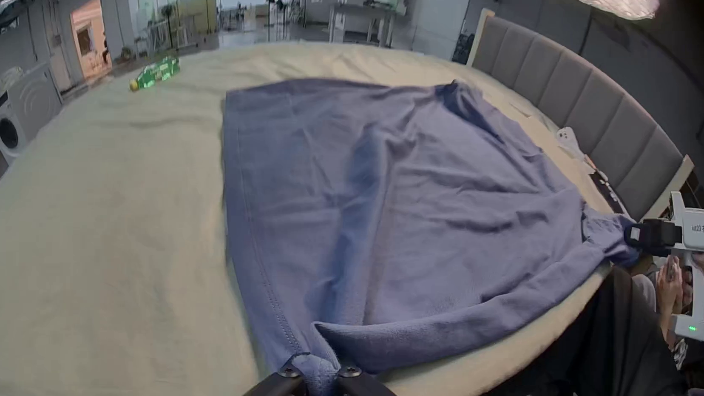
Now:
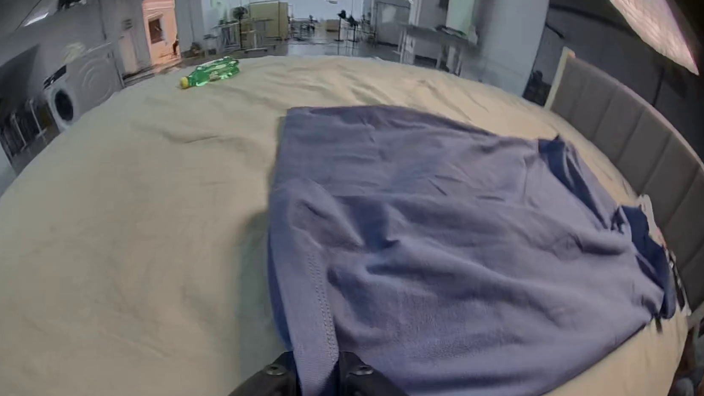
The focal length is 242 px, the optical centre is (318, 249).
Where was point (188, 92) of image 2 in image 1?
[138, 93]
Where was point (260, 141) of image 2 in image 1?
[208, 117]
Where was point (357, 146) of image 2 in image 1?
[279, 108]
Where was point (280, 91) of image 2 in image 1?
[218, 81]
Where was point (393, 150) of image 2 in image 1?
[306, 107]
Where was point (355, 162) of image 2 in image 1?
[278, 118]
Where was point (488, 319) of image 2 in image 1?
[376, 188]
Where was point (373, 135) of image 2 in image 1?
[290, 100]
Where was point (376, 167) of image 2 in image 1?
[293, 119]
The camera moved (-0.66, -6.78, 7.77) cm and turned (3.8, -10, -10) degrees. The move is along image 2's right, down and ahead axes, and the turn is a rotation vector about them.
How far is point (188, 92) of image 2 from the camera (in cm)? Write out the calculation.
Same point in image 1: (138, 93)
Lens distortion: too large to triangulate
Depth: about 40.5 cm
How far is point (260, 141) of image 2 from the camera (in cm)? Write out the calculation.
Same point in image 1: (208, 117)
Lens distortion: too large to triangulate
Depth: about 23.4 cm
